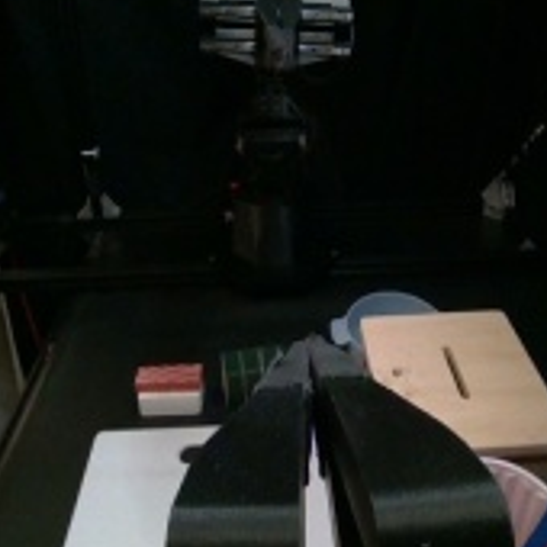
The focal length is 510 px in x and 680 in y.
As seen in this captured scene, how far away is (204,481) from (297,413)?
0.98 inches

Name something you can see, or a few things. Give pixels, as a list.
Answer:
- dark green roll (265, 368)

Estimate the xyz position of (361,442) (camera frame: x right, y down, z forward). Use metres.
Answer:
(0.016, 0.022, 0.087)

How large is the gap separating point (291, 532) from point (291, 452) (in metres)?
0.016

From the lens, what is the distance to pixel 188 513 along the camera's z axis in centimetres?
7.3

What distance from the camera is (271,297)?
734 millimetres

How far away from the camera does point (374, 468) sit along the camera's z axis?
0.080 metres

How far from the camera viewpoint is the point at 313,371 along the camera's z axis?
11.9 centimetres

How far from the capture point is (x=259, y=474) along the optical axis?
0.263ft

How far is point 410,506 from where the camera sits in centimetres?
7.2

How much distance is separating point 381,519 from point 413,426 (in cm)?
2.1

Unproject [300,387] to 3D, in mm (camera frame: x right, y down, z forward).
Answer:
(6, 18, 107)

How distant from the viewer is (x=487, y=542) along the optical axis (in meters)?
0.069

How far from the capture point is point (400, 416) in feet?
0.305
